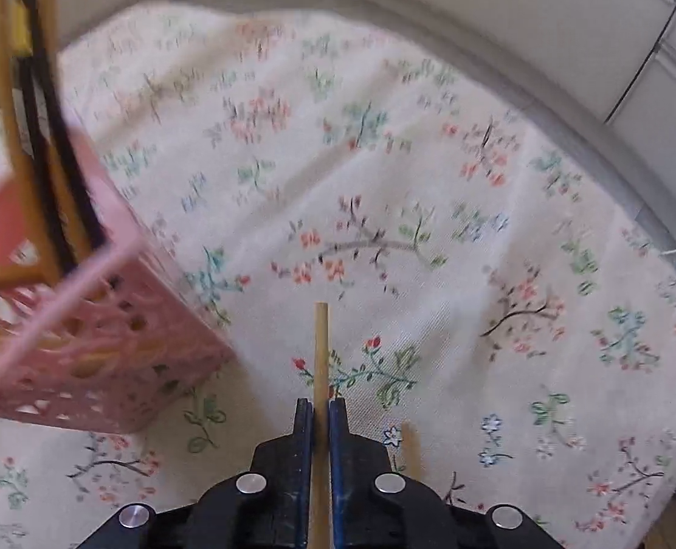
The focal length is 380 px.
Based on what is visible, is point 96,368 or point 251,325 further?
point 251,325

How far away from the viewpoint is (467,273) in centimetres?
17.8

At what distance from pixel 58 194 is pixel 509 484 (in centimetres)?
21.2

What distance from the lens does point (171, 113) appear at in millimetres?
227

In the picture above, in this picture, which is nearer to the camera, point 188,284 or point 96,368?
point 96,368

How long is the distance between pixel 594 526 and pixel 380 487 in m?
0.151

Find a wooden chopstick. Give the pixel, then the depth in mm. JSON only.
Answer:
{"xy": [321, 348], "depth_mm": 143}

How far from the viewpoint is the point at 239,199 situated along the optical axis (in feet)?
0.637

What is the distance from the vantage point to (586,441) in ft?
0.467

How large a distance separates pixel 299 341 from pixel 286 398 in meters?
0.026

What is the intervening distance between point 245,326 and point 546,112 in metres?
0.749

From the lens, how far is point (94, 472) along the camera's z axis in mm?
134

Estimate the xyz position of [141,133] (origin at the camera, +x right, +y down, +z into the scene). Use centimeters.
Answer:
(-13.2, -10.1, 21.9)

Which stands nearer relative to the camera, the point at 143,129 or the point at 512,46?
the point at 143,129

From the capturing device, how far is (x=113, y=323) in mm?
84

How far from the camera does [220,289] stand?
173mm

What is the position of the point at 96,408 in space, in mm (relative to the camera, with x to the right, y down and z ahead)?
(-85, 45, 106)

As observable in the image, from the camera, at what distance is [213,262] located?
0.588ft
